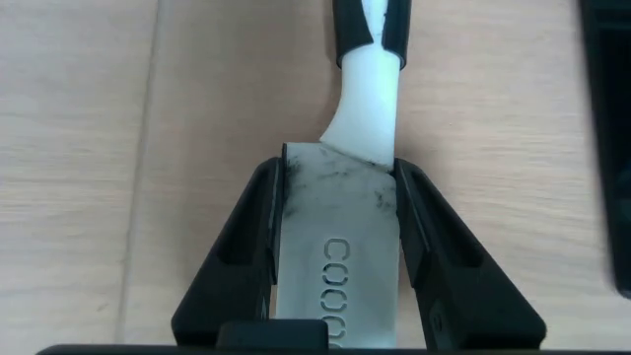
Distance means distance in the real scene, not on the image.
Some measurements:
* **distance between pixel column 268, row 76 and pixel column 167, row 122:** 0.045 meters
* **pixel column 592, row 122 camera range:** 0.134 meters
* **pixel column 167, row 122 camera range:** 0.129 meters
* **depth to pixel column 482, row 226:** 0.125 meters
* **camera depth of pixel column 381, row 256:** 0.118 meters
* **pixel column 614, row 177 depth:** 0.130 meters
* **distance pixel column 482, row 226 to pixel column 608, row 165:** 0.061 meters
